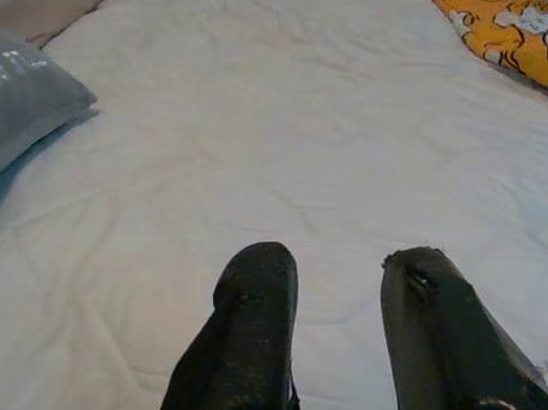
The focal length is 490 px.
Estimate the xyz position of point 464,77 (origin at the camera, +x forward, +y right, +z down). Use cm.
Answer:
(71.2, 27.8, -18.6)

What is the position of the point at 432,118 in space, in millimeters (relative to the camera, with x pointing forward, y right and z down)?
(603, 196, -106)

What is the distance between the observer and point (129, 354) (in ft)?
1.110

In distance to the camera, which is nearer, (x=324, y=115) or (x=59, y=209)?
(x=59, y=209)

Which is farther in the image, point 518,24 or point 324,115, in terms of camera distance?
point 518,24

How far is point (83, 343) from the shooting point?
13.50 inches

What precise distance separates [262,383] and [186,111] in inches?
22.75

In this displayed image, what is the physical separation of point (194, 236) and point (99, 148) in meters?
0.185

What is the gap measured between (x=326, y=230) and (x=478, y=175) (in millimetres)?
187

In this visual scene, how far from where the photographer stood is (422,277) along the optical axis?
3.11 inches

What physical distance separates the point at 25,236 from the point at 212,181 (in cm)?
17.0

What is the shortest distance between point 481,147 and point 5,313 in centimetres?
48.7

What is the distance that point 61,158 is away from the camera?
52.0cm

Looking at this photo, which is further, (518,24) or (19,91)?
(518,24)

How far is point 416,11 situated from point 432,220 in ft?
2.186

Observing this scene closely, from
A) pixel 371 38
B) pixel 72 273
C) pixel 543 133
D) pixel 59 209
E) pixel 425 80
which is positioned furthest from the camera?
pixel 371 38

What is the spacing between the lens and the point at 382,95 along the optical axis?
25.98 inches

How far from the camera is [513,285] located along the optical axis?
14.99 inches

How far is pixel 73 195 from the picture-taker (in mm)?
468

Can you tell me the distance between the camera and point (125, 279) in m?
0.384

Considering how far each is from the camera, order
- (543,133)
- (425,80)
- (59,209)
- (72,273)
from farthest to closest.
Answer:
(425,80), (543,133), (59,209), (72,273)

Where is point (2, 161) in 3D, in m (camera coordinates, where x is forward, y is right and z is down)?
(0.473, -0.251, -0.039)

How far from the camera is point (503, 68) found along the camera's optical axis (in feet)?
2.356
